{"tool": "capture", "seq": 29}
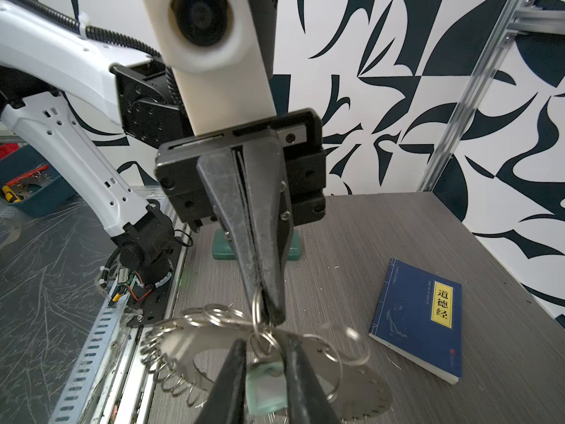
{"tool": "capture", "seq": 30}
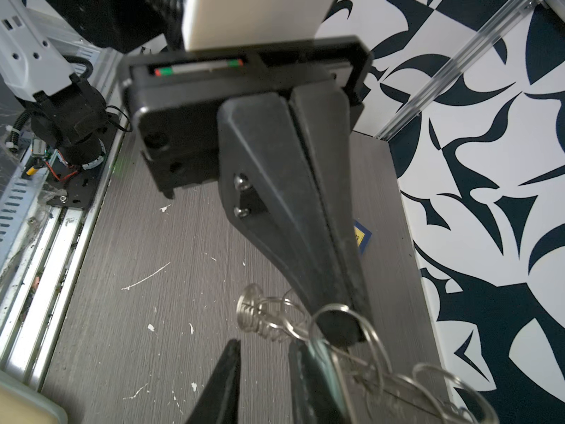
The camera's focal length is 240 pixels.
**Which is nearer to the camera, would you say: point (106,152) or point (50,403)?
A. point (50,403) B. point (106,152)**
A

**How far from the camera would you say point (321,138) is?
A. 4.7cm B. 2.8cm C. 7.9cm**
C

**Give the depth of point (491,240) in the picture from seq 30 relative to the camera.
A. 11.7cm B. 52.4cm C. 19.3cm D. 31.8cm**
B

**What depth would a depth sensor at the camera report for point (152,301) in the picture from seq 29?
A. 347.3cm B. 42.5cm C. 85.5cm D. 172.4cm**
B

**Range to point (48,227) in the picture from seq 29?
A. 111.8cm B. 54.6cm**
B

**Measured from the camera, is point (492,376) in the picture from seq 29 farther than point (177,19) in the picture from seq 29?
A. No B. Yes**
B

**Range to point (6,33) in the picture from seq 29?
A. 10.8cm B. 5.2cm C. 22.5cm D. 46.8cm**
C

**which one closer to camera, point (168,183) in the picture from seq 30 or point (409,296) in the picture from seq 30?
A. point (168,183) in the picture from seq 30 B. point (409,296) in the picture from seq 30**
A

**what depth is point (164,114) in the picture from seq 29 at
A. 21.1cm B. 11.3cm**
A

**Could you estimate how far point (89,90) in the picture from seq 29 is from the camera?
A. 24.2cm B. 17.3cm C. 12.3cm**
A

